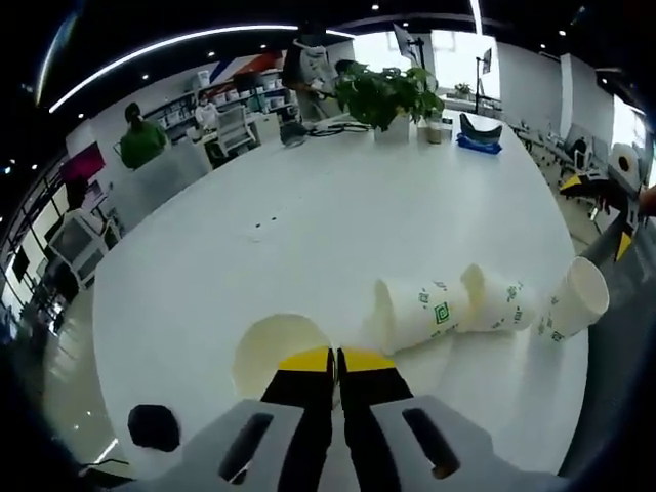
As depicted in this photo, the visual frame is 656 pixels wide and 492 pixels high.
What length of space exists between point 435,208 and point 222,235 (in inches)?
16.39

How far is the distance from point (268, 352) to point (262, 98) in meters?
4.18

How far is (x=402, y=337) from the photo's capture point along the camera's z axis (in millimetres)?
165

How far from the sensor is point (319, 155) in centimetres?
66.4

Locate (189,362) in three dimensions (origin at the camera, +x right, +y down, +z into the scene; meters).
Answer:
(-0.186, 0.151, 0.205)

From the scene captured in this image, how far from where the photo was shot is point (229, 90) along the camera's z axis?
363.7 cm

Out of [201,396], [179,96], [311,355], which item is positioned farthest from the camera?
[179,96]

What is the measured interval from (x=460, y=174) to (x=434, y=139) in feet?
0.90

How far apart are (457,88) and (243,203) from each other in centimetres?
433.7

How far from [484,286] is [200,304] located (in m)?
0.36

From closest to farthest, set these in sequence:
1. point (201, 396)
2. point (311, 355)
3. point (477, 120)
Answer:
point (311, 355) < point (201, 396) < point (477, 120)

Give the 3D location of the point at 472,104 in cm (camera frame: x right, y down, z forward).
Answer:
(200.5, -204.1, 214.8)

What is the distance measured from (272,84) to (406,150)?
18.391ft

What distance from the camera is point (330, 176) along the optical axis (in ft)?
1.70

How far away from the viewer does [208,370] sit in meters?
0.20

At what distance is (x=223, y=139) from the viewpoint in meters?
2.25

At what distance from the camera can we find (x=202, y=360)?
20.8 cm

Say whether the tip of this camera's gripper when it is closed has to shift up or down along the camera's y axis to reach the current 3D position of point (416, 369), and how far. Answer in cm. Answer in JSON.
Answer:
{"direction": "down", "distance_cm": 7.1}

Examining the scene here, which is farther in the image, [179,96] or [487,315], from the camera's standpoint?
[179,96]

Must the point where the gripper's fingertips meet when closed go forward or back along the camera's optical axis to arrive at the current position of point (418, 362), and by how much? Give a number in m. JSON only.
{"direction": "forward", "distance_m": 0.058}

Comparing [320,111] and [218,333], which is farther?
[320,111]

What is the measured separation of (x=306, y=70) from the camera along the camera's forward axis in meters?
1.14

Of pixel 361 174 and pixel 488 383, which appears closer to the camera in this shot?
pixel 488 383

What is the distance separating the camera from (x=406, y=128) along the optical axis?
0.67 meters

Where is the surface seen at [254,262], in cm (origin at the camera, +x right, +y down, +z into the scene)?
(-12.3, 2.7, 32.6)

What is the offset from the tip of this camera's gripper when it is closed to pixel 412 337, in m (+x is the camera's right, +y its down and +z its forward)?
(0.071, 0.028, 0.041)

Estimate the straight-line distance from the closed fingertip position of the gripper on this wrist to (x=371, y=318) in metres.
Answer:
0.12
